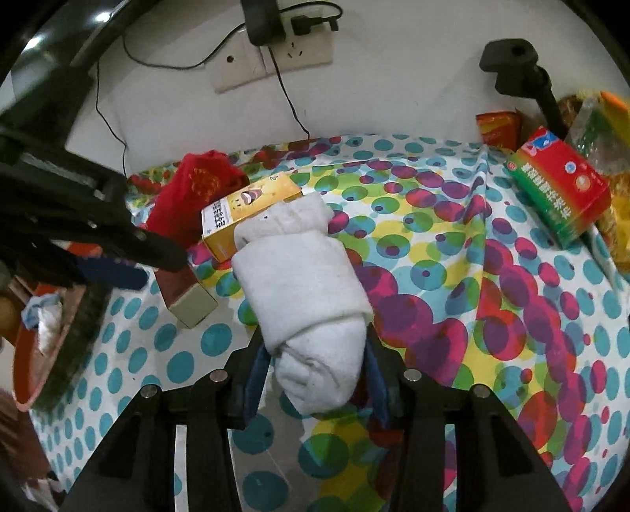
(1) If you measured straight from the surface at (316, 467) to the surface at (427, 312) with a ruler, what would you get, in inches? Reply in plain English.
Solution: Going straight from the surface at (316, 467) to the surface at (427, 312) covers 4.1 in.
(2) What is the depth value of the surface at (316, 467), in inches? Reply in plain English.
Solution: From the viewpoint of this photo, the surface at (316, 467) is 3.4 in away.
(3) What's the extra depth of the surface at (239, 306) beyond the surface at (427, 312), in inches? Reply in plain English.
Solution: Along the optical axis, the surface at (239, 306) is offset behind the surface at (427, 312) by 1.3 in.
(4) How far does the camera sit from the surface at (269, 148), in inches? Reply in plain English.
Solution: From where the picture was taken, the surface at (269, 148) is about 12.7 in away.
(5) Looking at this photo, what's the depth of the surface at (319, 223), in inches? Reply in plain English.
Solution: The camera is separated from the surface at (319, 223) by 6.2 in.
(6) Which one is more in the foreground, the surface at (257, 195) or the surface at (452, 405)? Reply in plain English.
Solution: The nearer to the camera, of the surface at (257, 195) and the surface at (452, 405), is the surface at (452, 405).
